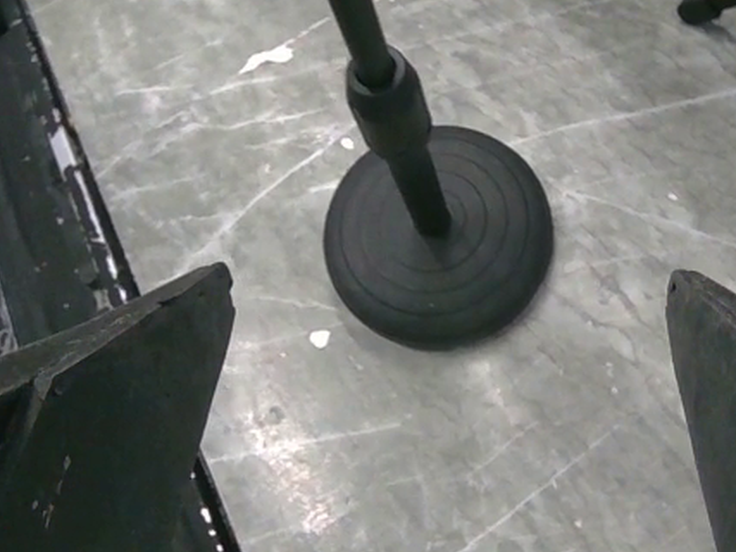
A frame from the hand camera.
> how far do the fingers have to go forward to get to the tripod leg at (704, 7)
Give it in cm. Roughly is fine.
24
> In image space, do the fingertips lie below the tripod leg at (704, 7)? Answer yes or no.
Yes.
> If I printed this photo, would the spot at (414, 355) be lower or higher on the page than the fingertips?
Lower.
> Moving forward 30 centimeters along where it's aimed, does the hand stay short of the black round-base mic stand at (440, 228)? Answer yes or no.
No.
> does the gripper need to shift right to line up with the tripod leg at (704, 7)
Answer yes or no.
Yes.
